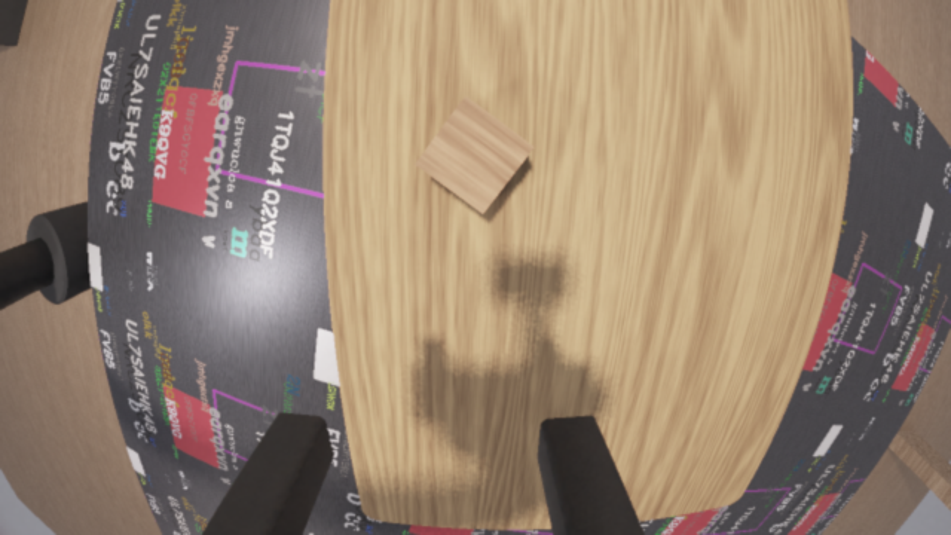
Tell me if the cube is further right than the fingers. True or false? true
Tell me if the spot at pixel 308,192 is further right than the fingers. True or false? false
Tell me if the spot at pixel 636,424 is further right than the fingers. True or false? true
